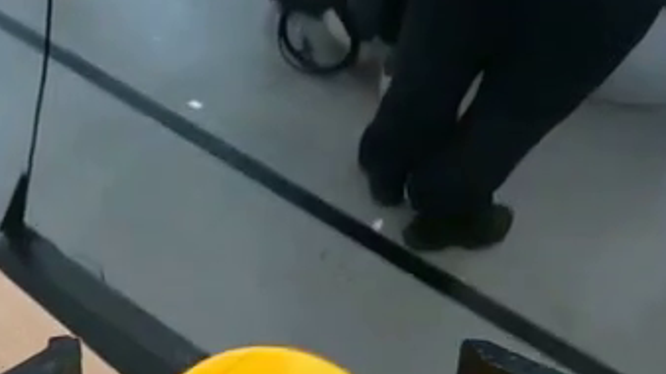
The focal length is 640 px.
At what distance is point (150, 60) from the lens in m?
2.15

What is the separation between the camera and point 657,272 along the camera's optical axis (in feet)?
5.88

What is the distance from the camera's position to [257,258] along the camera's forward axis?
1.60 m

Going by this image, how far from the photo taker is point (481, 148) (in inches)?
58.70

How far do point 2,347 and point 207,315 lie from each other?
122.7cm

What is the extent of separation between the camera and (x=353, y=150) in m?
1.95

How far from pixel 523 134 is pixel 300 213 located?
592mm

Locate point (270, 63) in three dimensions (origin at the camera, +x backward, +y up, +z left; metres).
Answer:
(-2.219, 0.414, 0.219)

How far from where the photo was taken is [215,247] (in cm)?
160.1

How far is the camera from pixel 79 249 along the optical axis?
59.85 inches

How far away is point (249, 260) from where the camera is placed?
5.208ft

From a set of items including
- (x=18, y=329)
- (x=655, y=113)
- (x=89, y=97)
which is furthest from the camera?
(x=655, y=113)

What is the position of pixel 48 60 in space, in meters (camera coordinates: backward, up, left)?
(-2.070, 0.432, 0.956)

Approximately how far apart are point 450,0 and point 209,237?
77.9cm

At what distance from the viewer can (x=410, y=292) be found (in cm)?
160.2

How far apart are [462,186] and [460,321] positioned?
0.32 metres

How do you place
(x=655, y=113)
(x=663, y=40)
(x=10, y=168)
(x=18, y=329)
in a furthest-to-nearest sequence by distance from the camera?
(x=663, y=40)
(x=655, y=113)
(x=10, y=168)
(x=18, y=329)

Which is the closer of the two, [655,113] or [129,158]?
[129,158]

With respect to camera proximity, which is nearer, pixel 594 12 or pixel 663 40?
pixel 594 12

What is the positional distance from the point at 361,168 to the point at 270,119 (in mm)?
364

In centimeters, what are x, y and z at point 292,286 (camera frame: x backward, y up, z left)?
(-155.4, -24.3, 10.2)

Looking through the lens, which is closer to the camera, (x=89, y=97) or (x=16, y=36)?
(x=89, y=97)

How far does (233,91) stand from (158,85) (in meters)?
0.24
